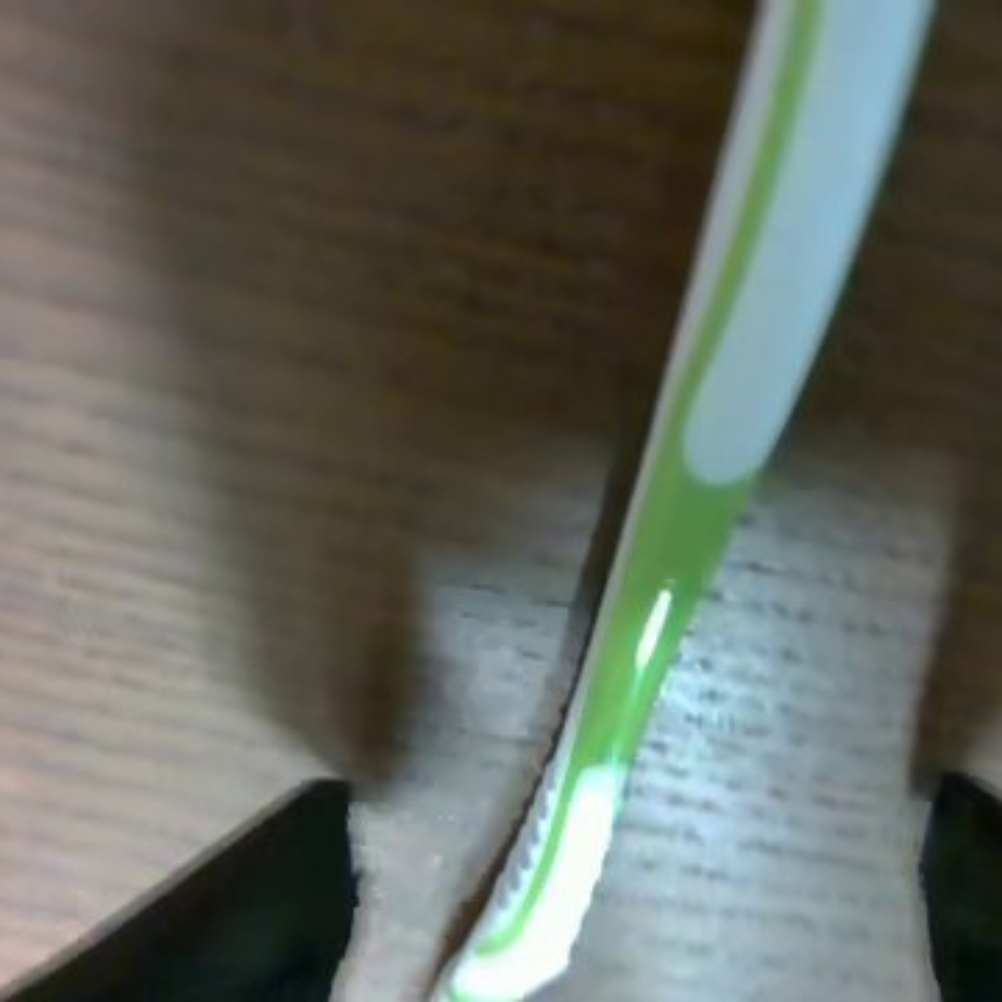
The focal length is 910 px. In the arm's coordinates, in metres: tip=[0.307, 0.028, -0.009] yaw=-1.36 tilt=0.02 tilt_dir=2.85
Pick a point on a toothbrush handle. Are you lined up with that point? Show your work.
Toothbrush handle: pixel (713, 443)
Spot straight below the gripper: (608, 822)
Gap right in the image ≈ 0.008 m
Gap up in the image ≈ 0.045 m
Image right, in the arm's axes = (cos(yaw), sin(yaw)) = (cos(-1.36), sin(-1.36)) = (0.209, -0.978)
Image up, in the arm's axes = (-sin(yaw), cos(yaw)) = (0.978, 0.209)
Move = gap right * image right + gap up * image up = 0.008 * (0.209, -0.978) + 0.045 * (0.978, 0.209) = (0.046, 0.002) m
New position = tip + move = (0.307, 0.028) + (0.046, 0.002) = (0.353, 0.030) m
Length of the move = sqrt(0.046^2 + 0.002^2) = 0.046 m
Lined up (within 0.02 m)? 0.046 >= 0.02, so no
